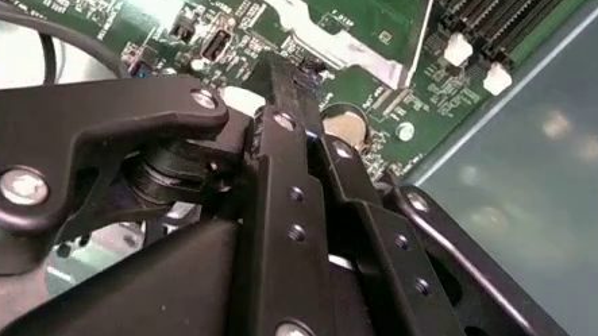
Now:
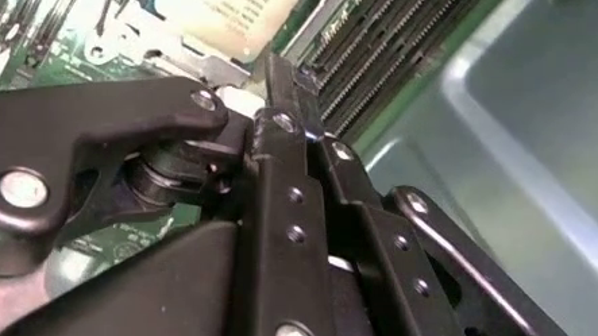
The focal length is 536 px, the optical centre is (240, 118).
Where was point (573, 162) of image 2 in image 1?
out of view
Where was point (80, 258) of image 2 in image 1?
hidden
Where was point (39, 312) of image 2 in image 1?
on the gripper
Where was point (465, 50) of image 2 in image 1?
out of view
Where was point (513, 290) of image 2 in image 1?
on the gripper
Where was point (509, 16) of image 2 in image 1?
out of view
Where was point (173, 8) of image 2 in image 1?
out of view
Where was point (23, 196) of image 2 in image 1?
on the gripper
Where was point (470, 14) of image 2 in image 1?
out of view
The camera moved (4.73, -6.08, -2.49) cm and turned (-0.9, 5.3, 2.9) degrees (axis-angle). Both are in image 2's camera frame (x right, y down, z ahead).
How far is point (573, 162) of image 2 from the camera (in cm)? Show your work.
Same point in image 1: out of view, so can't triangulate
Depth ≈ 15.4 cm
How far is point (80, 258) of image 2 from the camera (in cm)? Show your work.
Same point in image 1: hidden, so can't triangulate
Depth ≈ 26.5 cm
